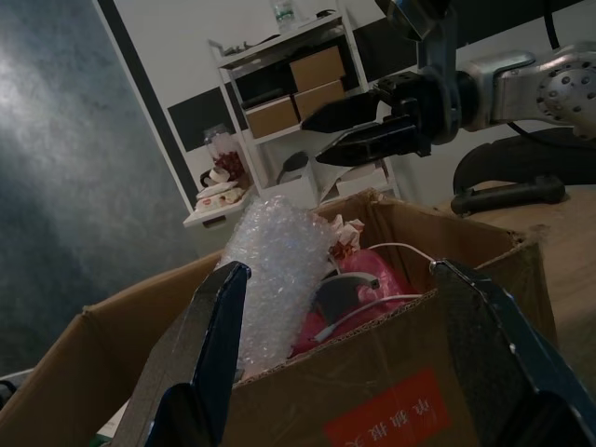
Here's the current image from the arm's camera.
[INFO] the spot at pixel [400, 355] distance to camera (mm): 235
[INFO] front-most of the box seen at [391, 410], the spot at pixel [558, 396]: spot at pixel [558, 396]
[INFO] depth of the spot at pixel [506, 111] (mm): 311
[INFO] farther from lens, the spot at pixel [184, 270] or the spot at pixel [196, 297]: spot at pixel [184, 270]
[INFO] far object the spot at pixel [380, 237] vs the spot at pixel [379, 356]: spot at pixel [380, 237]
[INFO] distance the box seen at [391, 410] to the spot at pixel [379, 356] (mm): 45
